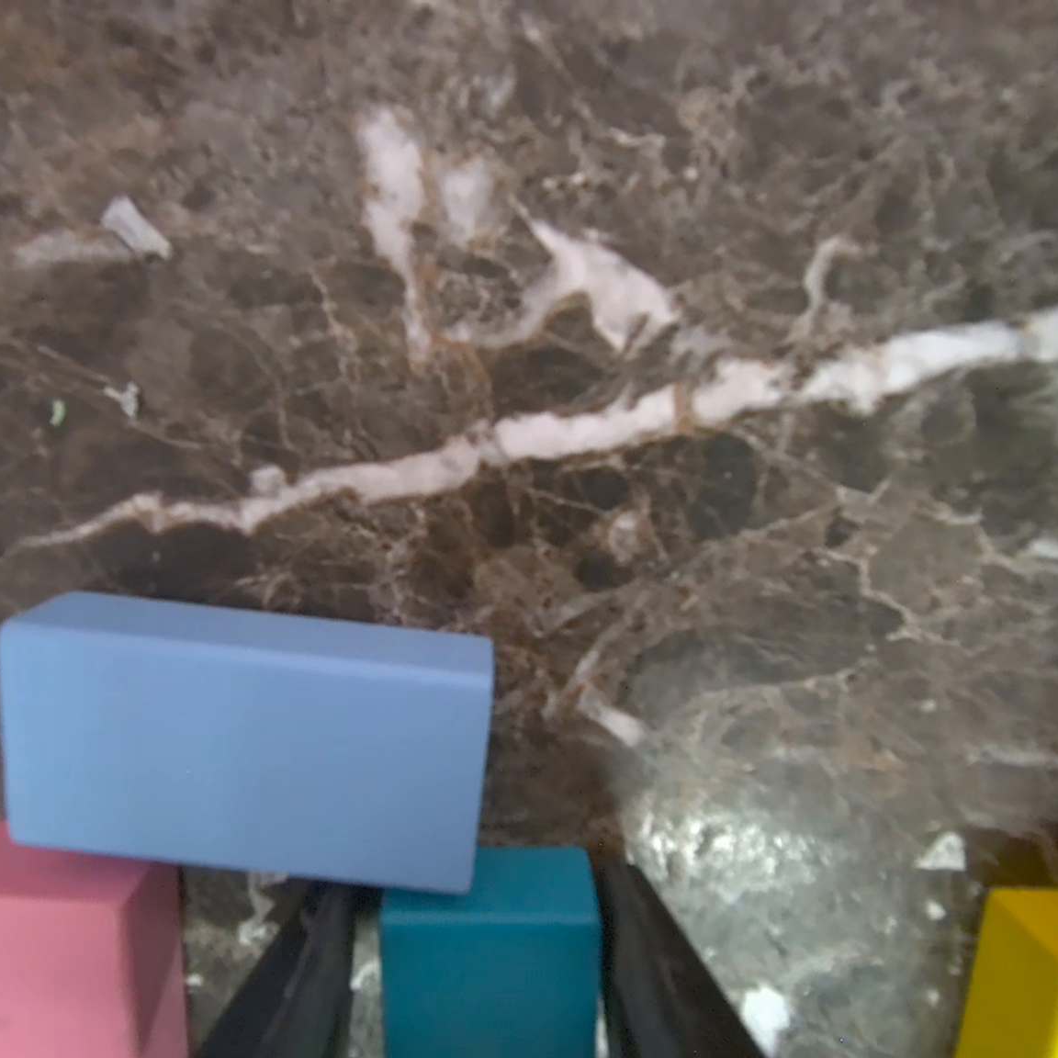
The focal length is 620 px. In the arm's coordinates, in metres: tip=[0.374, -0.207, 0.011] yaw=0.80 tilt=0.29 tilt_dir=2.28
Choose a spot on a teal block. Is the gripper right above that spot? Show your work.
Teal block: at (485, 964)
Where the gripper would land: (476, 897)
Error right in the image ≈ 0.001 m
Error up in the image ≈ 0.001 m
Image right, in the arm's axes = (cos(yaw), sin(yaw)) = (cos(0.80), sin(0.80)) = (0.697, 0.717)
Image up, in the arm's axes = (-sin(yaw), cos(yaw)) = (-0.717, 0.697)
Move = error right * image right + error up * image up = 0.001 * (0.697, 0.717) + 0.001 * (-0.717, 0.697) = (0.000, 0.001) m
New position = tip + move = (0.374, -0.207) + (0.000, 0.001) = (0.374, -0.206) m
Length of the move = sqrt(0.000^2 + 0.001^2) = 0.001 m
Lined up (within 0.02 m)? 0.001 < 0.02, so yes
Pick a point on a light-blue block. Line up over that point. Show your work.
Light-blue block: at (244, 741)
Where the gripper would land: (476, 897)
Error right in the image ≈ -0.029 m
Error up in the image ≈ 0.031 m
Image right, in the arm's axes = (cos(yaw), sin(yaw)) = (cos(0.80), sin(0.80)) = (0.697, 0.717)
Image up, in the arm's axes = (-sin(yaw), cos(yaw)) = (-0.717, 0.697)
Move = error right * image right + error up * image up = -0.029 * (0.697, 0.717) + 0.031 * (-0.717, 0.697) = (-0.042, 0.001) m
New position = tip + move = (0.374, -0.207) + (-0.042, 0.001) = (0.332, -0.206) m
Length of the move = sqrt((-0.042)^2 + 0.001^2) = 0.042 m
Lined up before moving (within 0.02 m)? 0.042 >= 0.02, so no
